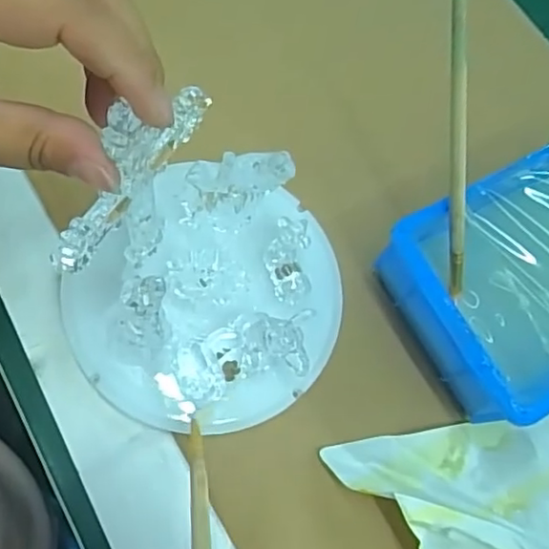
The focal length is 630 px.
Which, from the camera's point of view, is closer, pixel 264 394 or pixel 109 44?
pixel 109 44

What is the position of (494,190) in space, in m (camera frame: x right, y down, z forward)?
(0.094, -0.036, 0.280)

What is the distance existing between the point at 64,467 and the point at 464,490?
0.585 ft

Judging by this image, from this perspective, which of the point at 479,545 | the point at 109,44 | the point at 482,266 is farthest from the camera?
the point at 482,266

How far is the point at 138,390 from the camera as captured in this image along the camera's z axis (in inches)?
11.12

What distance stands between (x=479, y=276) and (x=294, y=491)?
0.431ft

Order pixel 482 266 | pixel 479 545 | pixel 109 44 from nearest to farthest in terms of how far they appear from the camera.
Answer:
pixel 109 44
pixel 479 545
pixel 482 266

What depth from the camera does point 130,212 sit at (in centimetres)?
24.9

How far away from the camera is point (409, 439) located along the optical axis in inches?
11.70

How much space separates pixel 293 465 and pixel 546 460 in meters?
0.116

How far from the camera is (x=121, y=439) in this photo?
11.14 inches

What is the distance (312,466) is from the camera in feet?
0.946

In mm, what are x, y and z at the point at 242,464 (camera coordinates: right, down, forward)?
(-15, 84, 283)

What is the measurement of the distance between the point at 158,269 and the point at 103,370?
53 mm

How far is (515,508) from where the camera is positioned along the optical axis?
291 mm

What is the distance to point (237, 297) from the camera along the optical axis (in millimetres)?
292

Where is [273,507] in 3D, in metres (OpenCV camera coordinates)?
(-0.001, 0.102, 0.281)

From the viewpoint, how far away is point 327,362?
0.301 meters

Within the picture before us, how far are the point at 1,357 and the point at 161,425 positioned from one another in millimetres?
84

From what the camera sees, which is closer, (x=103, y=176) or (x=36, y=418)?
(x=103, y=176)

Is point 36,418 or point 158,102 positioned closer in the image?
point 158,102

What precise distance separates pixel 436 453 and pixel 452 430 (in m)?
0.013

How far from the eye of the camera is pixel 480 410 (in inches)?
11.58
